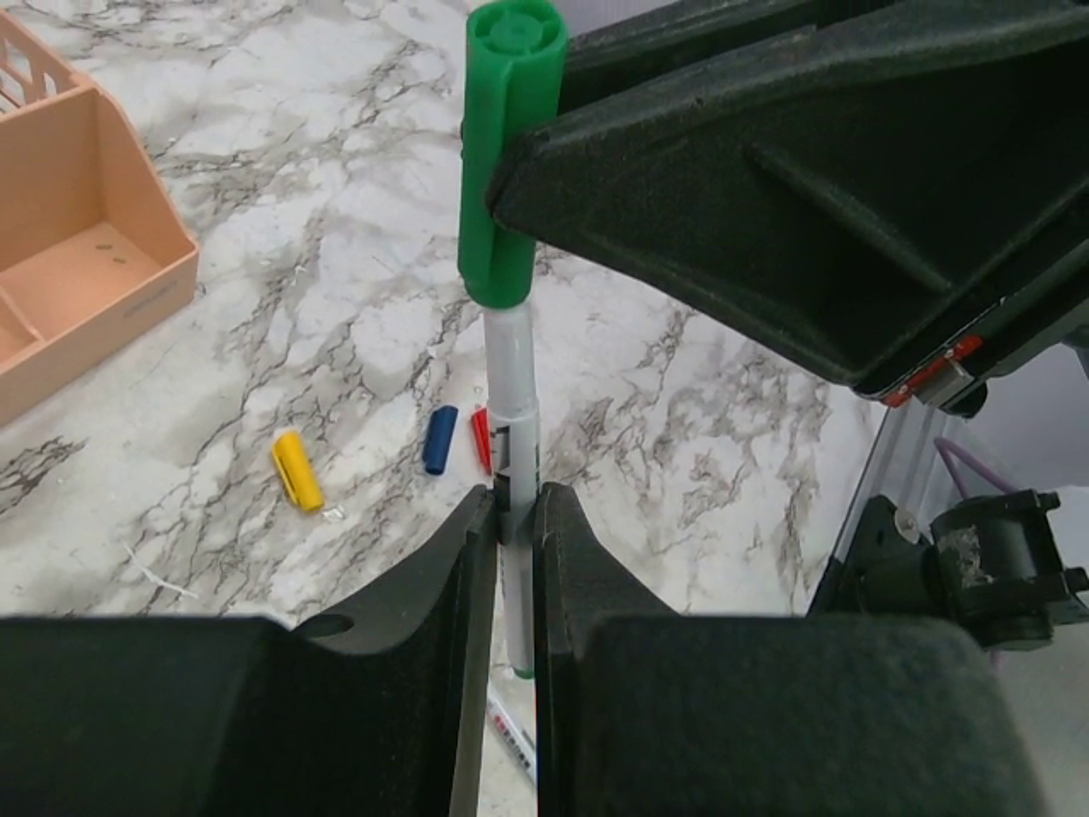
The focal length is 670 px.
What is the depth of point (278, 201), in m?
0.407
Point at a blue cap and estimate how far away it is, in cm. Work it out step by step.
Location: (444, 417)
Endpoints: (430, 474), (446, 406)
Apparent size = √((446 − 430)² + (474 − 406)²) = 70 px
Actual size ≈ 4.2 cm
Depth = focal length × actual size ÷ apparent size = 670 × 4.2 ÷ 70 = 40.2 cm
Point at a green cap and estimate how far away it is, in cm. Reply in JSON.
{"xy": [516, 38], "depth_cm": 7.8}
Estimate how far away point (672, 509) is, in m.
0.452
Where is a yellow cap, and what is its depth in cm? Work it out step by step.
Location: (290, 455)
Endpoints: (282, 436), (311, 510)
Apparent size = √((311 − 282)² + (510 − 436)²) = 79 px
Actual size ≈ 4.1 cm
Depth = focal length × actual size ÷ apparent size = 670 × 4.1 ÷ 79 = 34.8 cm
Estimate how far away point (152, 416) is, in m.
0.319
